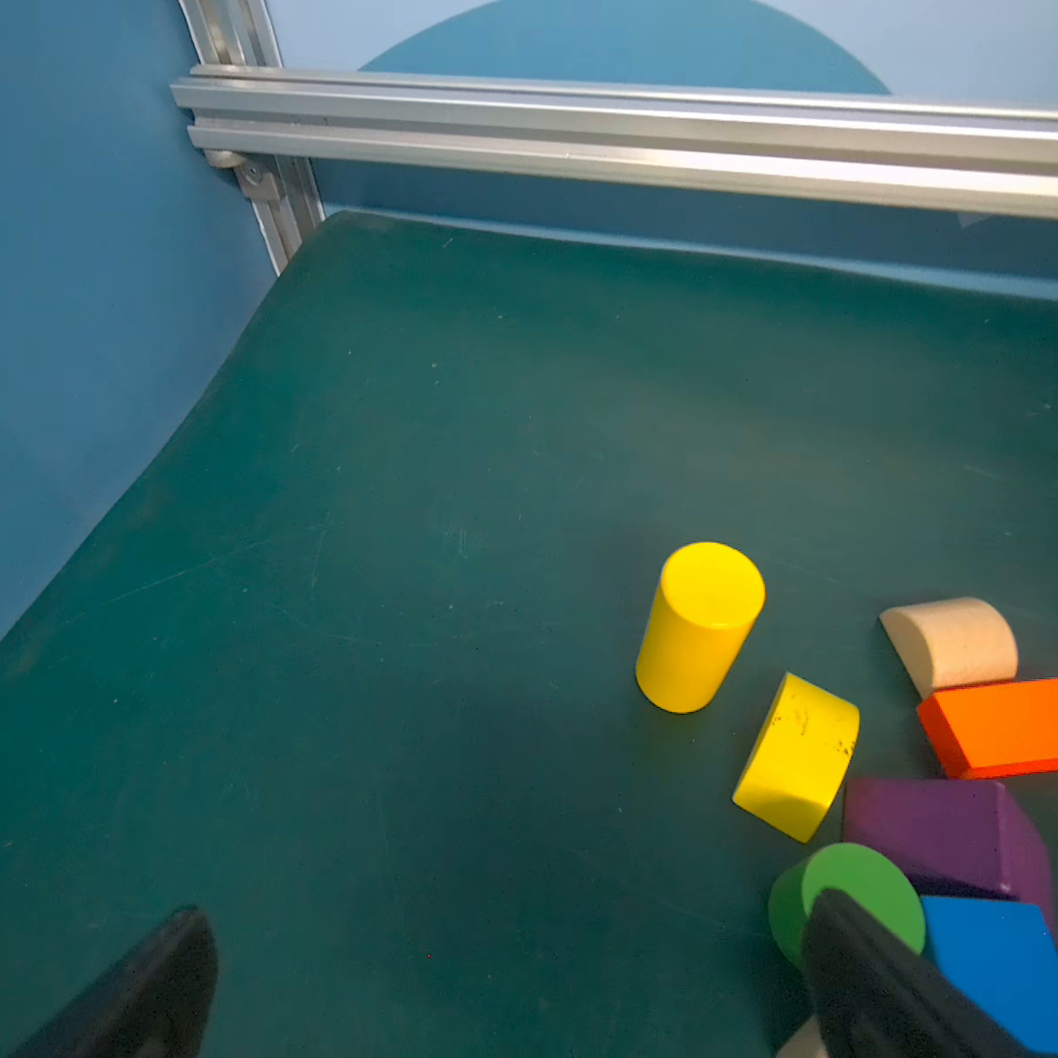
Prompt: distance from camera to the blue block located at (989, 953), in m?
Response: 0.145

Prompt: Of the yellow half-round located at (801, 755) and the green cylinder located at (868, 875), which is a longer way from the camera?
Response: yellow half-round

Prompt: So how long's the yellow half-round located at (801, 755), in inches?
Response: 1.8

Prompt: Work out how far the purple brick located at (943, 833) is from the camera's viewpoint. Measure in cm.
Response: 16.8

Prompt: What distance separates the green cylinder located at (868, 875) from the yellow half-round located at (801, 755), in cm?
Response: 3.8

